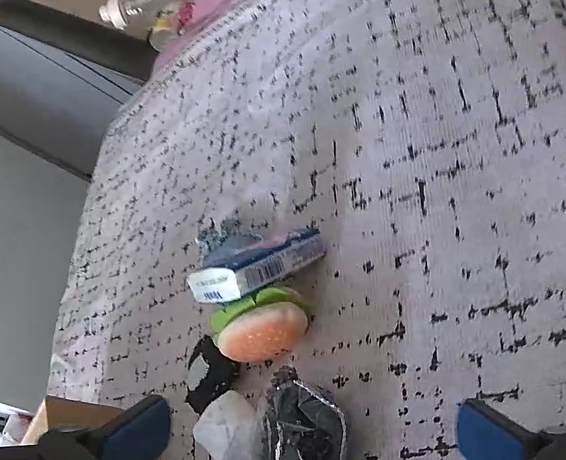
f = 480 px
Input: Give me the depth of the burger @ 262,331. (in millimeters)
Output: 272 mm
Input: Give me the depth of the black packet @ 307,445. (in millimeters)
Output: 215 mm
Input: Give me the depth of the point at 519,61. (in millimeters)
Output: 261 mm
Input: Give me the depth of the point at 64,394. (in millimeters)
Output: 547 mm
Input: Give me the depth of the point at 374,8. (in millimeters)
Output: 390 mm
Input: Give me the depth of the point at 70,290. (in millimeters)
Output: 645 mm
